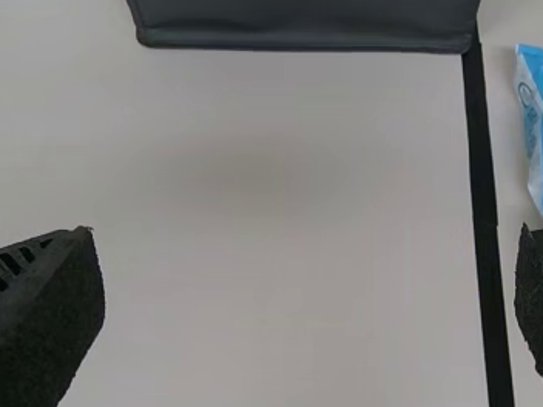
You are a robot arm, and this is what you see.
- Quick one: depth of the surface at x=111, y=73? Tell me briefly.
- The camera is 55.3 cm from the surface at x=111, y=73.
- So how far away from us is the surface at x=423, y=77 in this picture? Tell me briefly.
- The camera is 51.9 cm from the surface at x=423, y=77.
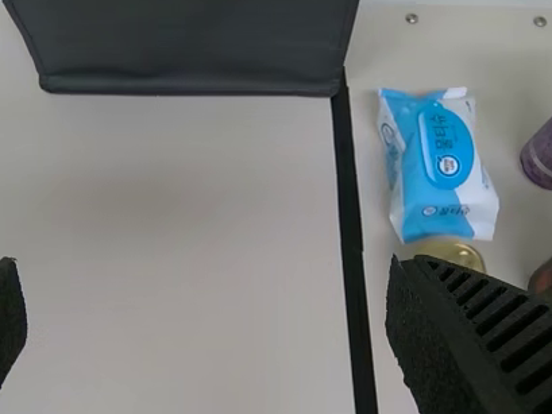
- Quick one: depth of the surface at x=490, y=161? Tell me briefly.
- The camera is 52.4 cm from the surface at x=490, y=161.
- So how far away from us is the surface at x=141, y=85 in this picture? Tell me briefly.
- The camera is 52.1 cm from the surface at x=141, y=85.
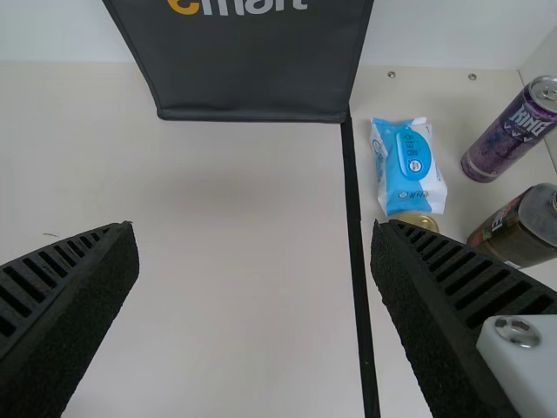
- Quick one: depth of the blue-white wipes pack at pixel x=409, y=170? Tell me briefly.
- The camera is 44.7 cm from the blue-white wipes pack at pixel x=409, y=170.
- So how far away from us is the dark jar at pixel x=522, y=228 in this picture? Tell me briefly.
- The camera is 34.8 cm from the dark jar at pixel x=522, y=228.
